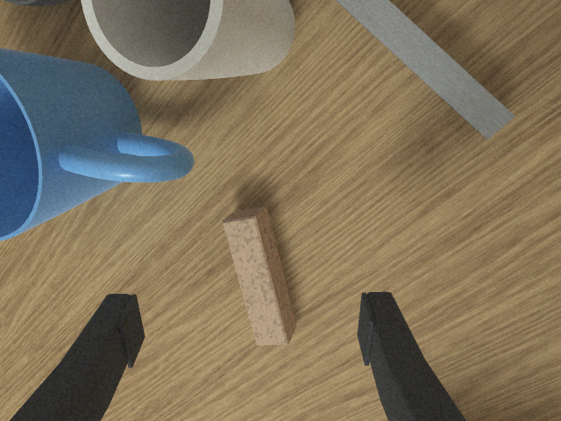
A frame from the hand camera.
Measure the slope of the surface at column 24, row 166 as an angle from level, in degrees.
85
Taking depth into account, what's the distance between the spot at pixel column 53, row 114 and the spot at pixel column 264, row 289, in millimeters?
112
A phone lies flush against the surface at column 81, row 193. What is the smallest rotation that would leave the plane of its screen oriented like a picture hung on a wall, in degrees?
5
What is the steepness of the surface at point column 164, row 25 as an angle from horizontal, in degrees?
88
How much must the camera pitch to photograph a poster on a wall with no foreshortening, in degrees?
65
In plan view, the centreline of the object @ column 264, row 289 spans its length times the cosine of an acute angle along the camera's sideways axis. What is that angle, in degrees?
76
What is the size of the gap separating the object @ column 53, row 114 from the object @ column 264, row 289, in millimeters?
29
